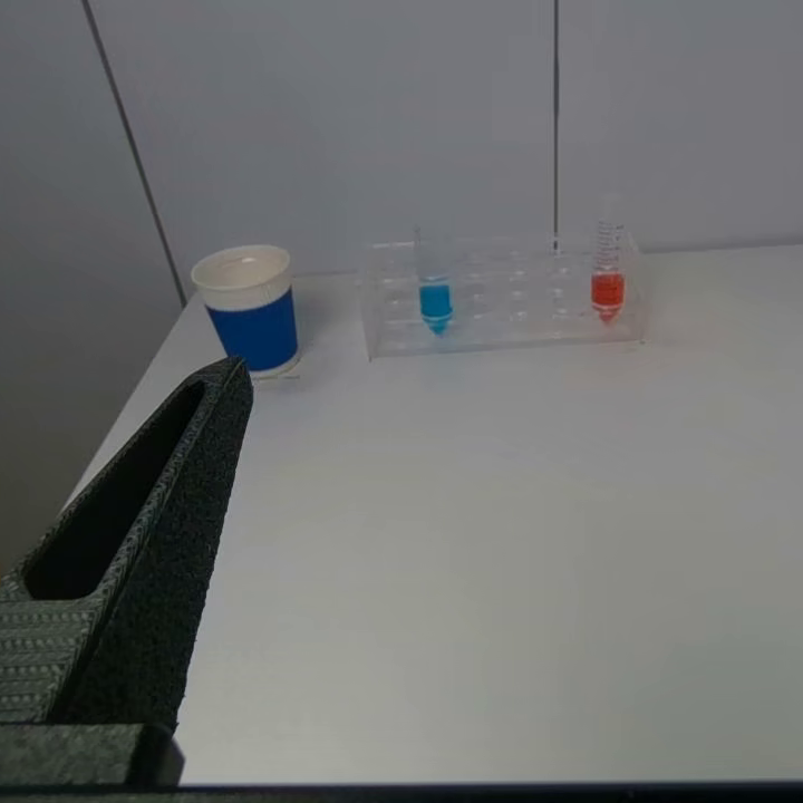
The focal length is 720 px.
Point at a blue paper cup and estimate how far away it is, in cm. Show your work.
Pixel: (241, 274)
Edges: (209, 316), (292, 308)
Size in the image = sqrt((292 - 209)^2 + (316 - 308)^2) = 83 px
Physical size ≈ 6.5 cm
Distance = focal length * physical size / size in the image = 720 * 6.5 / 83 = 56.4 cm
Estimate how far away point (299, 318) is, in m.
0.67
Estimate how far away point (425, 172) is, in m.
0.71
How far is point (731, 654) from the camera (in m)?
0.36
